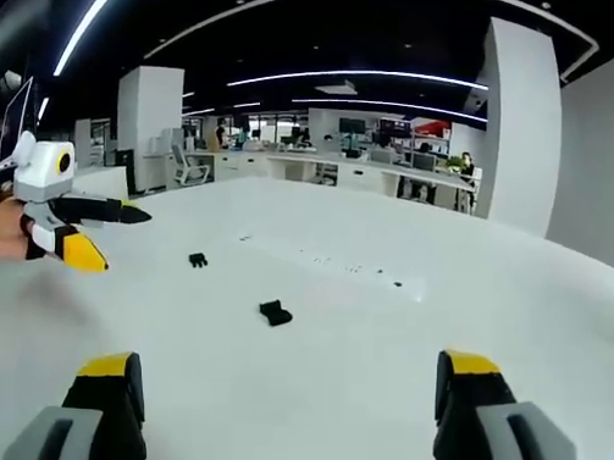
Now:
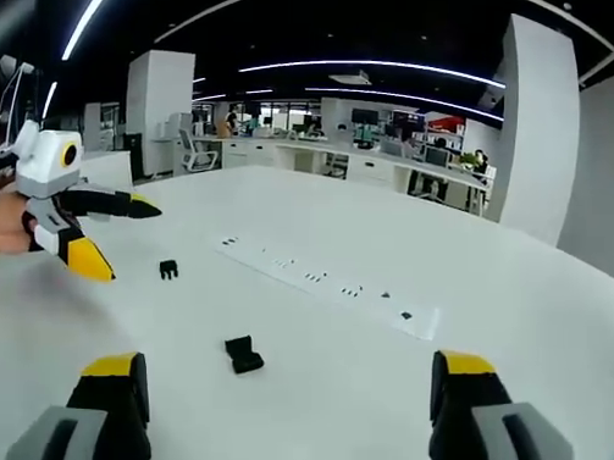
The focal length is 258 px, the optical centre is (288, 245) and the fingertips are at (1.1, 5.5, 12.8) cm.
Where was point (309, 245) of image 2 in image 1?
[314, 240]
